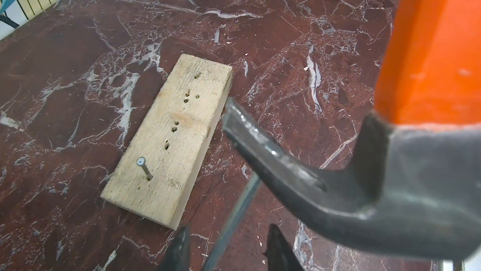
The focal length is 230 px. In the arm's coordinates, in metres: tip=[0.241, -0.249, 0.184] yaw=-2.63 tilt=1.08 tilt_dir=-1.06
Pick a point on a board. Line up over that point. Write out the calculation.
Board: at (174, 132)
Spot straight below the gripper: (227, 259)
Error right in the picture ≈ -0.062 m
Error up in the picture ≈ 0.117 m
Picture right, in the arm's axes = (cos(yaw), sin(yaw)) = (cos(-2.63), sin(-2.63)) = (-0.872, -0.490)
Picture up, in the arm's axes = (-sin(yaw), cos(yaw)) = (0.490, -0.872)
Move = error right × picture right + error up × picture up = -0.062 × (-0.872, -0.490) + 0.117 × (0.490, -0.872) = (0.111, -0.072) m
New position = tip + move = (0.241, -0.249) + (0.111, -0.072) = (0.352, -0.321) m
Distance to move = √(0.111² + (-0.072)²) = 0.132 m
Lined up to begin with (within 0.02 m)? 0.132 ≥ 0.02, so no
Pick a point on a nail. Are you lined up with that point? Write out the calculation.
Nail: at (141, 162)
Spot straight below the gripper: (227, 259)
Error right in the picture ≈ -0.077 m
Error up in the picture ≈ 0.065 m
Picture right, in the arm's axes = (cos(yaw), sin(yaw)) = (cos(-2.63), sin(-2.63)) = (-0.872, -0.490)
Picture up, in the arm's axes = (-sin(yaw), cos(yaw)) = (0.490, -0.872)
Move = error right × picture right + error up × picture up = -0.077 × (-0.872, -0.490) + 0.065 × (0.490, -0.872) = (0.099, -0.019) m
New position = tip + move = (0.241, -0.249) + (0.099, -0.019) = (0.340, -0.268) m
Distance to move = √(0.099² + (-0.019)²) = 0.101 m
Lined up (within 0.02 m)? 0.101 ≥ 0.02, so no
